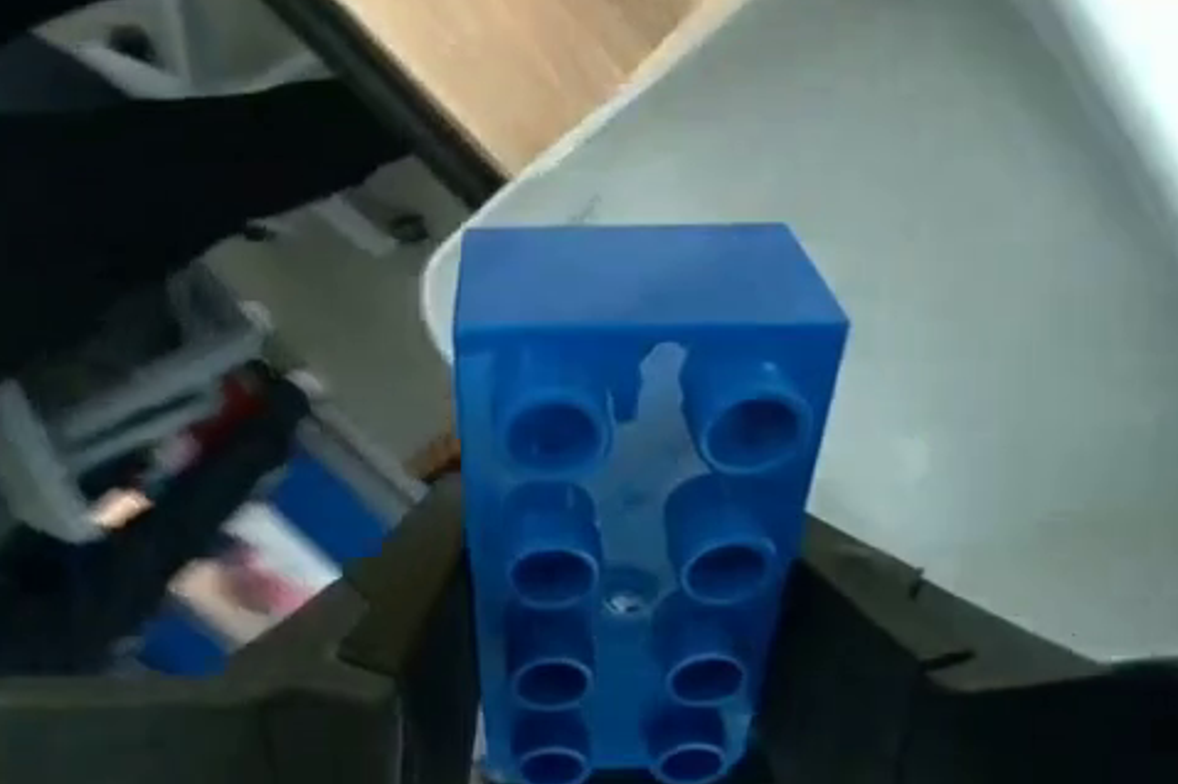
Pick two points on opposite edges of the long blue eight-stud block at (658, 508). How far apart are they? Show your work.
Physical span ~ 3.1 cm
Endpoints: (466, 511), (803, 506)
Span in the image = sqrt((803 - 466)**2 + (511 - 506)**2) = 337 px
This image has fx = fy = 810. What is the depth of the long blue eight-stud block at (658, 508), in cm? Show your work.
Distance from the camera = focal length * physical span / span in the image = 810 * 3.1 / 337 = 7.5 cm
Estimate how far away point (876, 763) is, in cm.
6.5
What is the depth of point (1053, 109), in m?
0.176
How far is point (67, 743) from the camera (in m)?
0.036
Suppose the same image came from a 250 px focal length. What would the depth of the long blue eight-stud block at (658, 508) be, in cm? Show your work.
Distance from the camera = focal length * physical span / span in the image = 250 * 3.1 / 337 = 2.3 cm
